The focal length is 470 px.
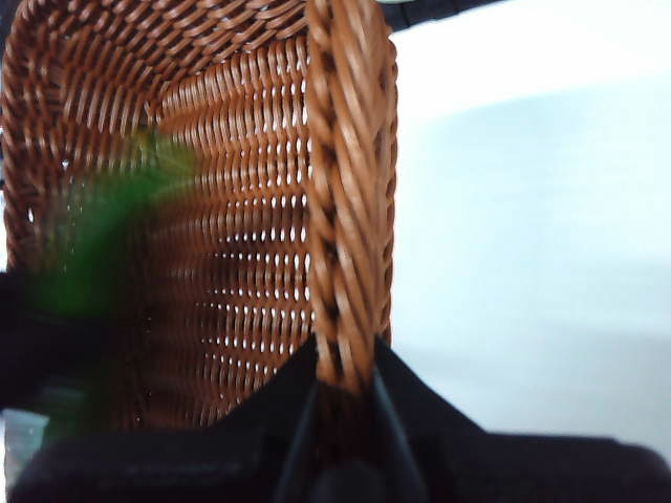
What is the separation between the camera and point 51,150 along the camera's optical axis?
0.786 ft

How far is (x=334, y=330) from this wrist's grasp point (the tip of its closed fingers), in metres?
0.032

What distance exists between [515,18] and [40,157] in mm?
358

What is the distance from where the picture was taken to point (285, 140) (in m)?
0.203

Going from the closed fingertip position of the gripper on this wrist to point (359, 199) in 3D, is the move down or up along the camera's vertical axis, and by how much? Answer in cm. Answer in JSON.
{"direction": "up", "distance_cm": 3.7}

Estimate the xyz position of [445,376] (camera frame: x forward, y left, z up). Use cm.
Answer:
(29.5, -6.3, -7.9)

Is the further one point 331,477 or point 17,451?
point 17,451

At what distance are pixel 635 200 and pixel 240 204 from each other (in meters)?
0.226

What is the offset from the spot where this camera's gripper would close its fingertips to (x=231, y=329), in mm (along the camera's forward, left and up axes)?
(80, 51, -10)

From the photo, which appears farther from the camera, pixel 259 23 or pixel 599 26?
pixel 599 26

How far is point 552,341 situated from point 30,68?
30.6 centimetres

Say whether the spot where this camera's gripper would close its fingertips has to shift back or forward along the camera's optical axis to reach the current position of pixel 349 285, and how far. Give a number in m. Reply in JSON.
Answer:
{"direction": "back", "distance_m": 0.033}

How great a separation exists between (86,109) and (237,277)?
123mm

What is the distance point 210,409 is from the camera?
0.211m

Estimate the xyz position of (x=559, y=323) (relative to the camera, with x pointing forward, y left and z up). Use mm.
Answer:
(272, -124, -42)

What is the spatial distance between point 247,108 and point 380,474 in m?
0.173

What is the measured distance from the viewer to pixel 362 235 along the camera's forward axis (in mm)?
103

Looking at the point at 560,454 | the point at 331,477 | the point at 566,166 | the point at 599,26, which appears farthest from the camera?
the point at 599,26

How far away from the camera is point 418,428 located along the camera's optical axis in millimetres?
80

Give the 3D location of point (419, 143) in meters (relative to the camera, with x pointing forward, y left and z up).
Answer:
(0.387, -0.062, 0.088)

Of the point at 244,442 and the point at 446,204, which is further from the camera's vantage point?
the point at 446,204

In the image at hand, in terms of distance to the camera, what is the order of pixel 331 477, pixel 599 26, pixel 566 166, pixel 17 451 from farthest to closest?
pixel 599 26
pixel 566 166
pixel 17 451
pixel 331 477

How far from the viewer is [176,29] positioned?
0.219 m

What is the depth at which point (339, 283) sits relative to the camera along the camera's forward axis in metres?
0.102

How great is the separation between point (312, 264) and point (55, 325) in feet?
0.529

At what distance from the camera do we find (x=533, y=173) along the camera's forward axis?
0.320 meters

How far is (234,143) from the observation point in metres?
0.223
